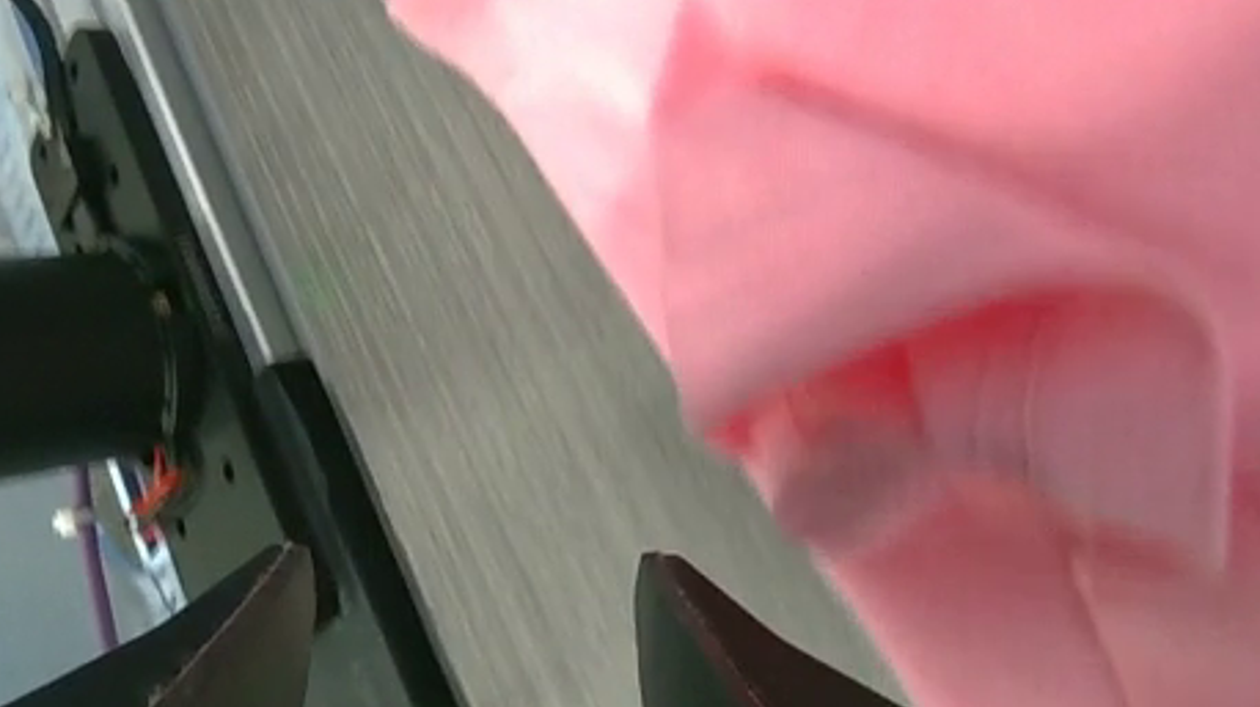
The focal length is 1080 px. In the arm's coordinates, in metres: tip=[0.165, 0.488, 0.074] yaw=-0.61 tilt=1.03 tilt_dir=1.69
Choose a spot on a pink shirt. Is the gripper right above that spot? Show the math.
Pink shirt: at (939, 100)
Where the gripper would land: (716, 508)
Error right in the picture ≈ 0.045 m
Error up in the picture ≈ 0.063 m
Picture right, in the arm's axes = (cos(yaw), sin(yaw)) = (cos(-0.61), sin(-0.61)) = (0.820, -0.573)
Picture up, in the arm's axes = (-sin(yaw), cos(yaw)) = (0.573, 0.820)
Move = error right * picture right + error up * picture up = 0.045 * (0.820, -0.573) + 0.063 * (0.573, 0.820) = (0.073, 0.026) m
New position = tip + move = (0.165, 0.488) + (0.073, 0.026) = (0.238, 0.514) m
Distance to move = sqrt(0.073^2 + 0.026^2) = 0.077 m
Lined up (within 0.02 m)? 0.077 >= 0.02, so no
